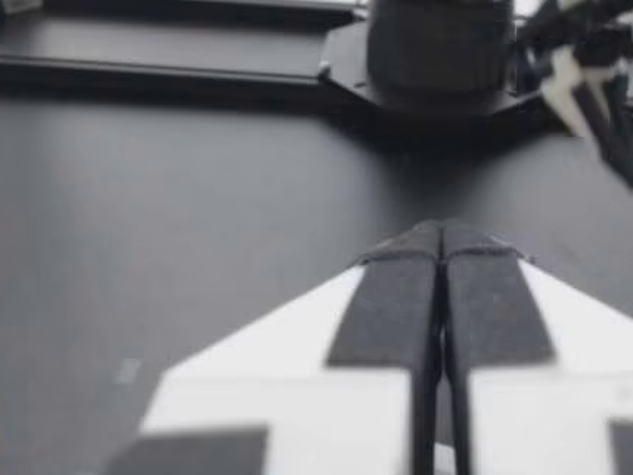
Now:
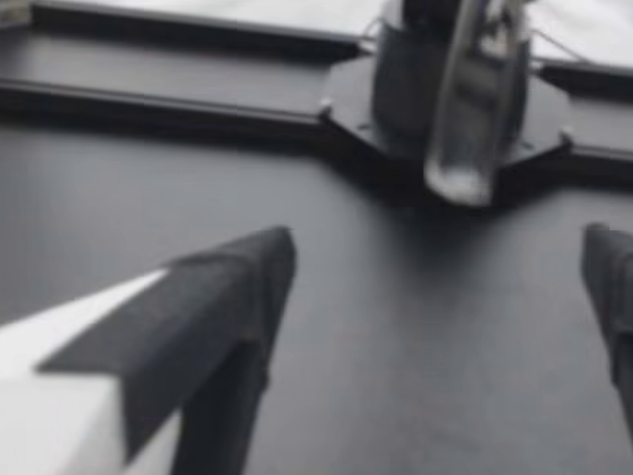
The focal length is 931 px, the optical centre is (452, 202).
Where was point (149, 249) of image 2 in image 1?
[169, 203]
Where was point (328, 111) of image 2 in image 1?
[326, 72]
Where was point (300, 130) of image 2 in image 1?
[299, 91]
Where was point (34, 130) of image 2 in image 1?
[54, 103]
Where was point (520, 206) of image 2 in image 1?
[508, 150]
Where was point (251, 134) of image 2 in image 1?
[255, 98]
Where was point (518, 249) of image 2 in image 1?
[508, 189]
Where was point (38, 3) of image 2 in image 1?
out of view
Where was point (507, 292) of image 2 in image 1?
[498, 226]
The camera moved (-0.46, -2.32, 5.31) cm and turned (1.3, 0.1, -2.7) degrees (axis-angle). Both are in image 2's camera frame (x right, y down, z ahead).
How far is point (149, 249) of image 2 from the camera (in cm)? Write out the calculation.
In image 1: (169, 203)
Lens distortion: small
Corrected for the turn = (169, 203) rotated by (-1.3, -0.1, 2.7) degrees = (167, 211)
Shift in y = 211 - 249 = -38 px
Pixels from centre = 211 - 202 = 9 px
Depth = (focal length * move down - pixels from centre * move ahead) / shift = (931 * (-2.32) - 9 * 5.31) / (-38) = (-2159.92 - 47.79) / (-38) = -2207.71 / (-38) = 58.1 cm
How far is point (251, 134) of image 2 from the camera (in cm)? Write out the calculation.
In image 1: (255, 98)
Lens distortion: small
Corrected for the turn = (255, 98) rotated by (-1.3, -0.1, 2.7) degrees = (258, 110)
Shift in y = 110 - 134 = -24 px
Pixels from centre = 110 - 202 = -92 px
Depth = (focal length * move down - pixels from centre * move ahead) / shift = (931 * (-2.32) - (-92) * 5.31) / (-24) = (-2159.92 - (-488.52)) / (-24) = -1671.4 / (-24) = 69.6 cm
